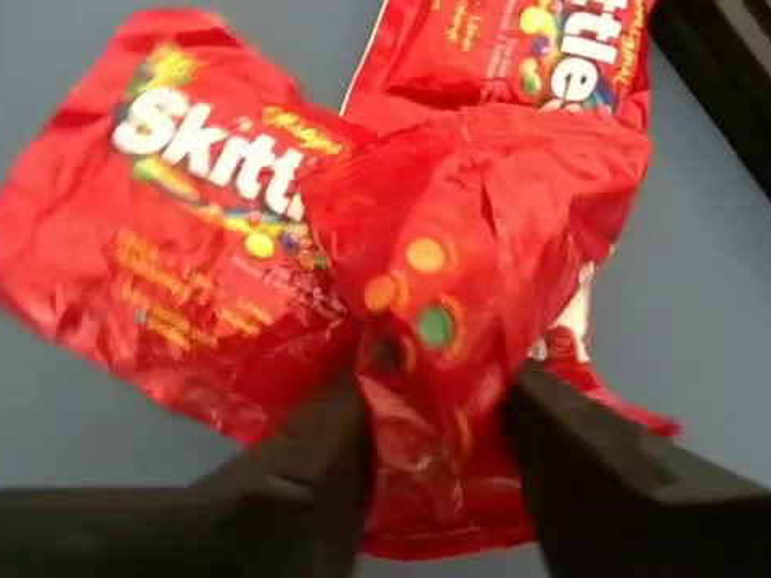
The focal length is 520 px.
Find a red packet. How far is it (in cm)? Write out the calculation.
Pixel: (138, 246)
Opposite edges: (104, 367), (298, 93)
Apparent span = √((298 - 104)² + (367 - 93)²) = 336 px
Actual span ≈ 6.7 cm
Depth = focal length × actual span / apparent span = 520 × 6.7 / 336 = 10.4 cm
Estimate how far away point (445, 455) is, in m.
0.086
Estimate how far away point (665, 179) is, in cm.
13.3
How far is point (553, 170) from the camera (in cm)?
9.4
